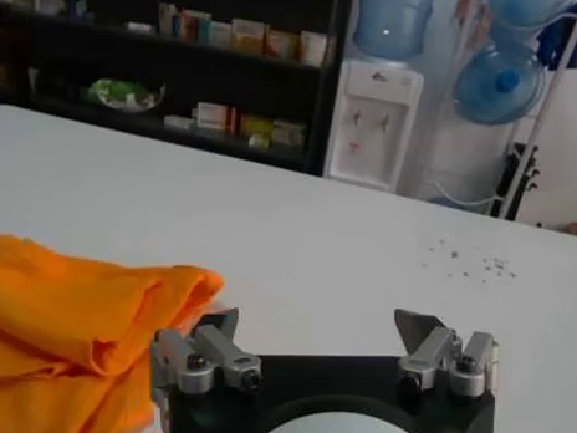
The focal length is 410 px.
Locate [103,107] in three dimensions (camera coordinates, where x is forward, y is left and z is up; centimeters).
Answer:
(194.5, 87.2, 51.4)

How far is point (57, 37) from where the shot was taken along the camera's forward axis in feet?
6.974

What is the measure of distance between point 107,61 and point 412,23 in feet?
5.024

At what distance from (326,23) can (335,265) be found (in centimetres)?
158.2

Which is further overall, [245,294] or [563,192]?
[563,192]

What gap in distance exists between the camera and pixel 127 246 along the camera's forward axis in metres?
0.439

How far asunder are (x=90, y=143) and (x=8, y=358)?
18.79 inches

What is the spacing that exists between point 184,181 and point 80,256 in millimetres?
222

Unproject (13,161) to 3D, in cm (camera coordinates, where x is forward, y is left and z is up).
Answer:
(59.2, 39.6, 8.0)

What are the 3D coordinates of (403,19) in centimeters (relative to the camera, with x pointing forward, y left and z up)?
(142.9, -40.7, 69.5)

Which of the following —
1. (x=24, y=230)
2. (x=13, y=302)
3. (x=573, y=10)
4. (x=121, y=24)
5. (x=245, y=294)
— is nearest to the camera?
(x=13, y=302)

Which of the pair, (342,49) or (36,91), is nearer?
(342,49)

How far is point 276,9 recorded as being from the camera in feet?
5.890

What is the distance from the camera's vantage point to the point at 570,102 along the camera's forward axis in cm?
165.9

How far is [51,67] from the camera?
2.195 m

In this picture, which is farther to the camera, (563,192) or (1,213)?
(563,192)

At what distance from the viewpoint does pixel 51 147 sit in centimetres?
65.8

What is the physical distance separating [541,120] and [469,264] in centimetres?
119.9

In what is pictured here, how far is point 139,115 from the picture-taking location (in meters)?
1.987

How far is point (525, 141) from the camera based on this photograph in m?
1.748

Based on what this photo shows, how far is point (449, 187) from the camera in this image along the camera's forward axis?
1937 millimetres

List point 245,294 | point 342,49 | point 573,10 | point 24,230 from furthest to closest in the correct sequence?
1. point 342,49
2. point 573,10
3. point 24,230
4. point 245,294

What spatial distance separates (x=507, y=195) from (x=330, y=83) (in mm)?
848
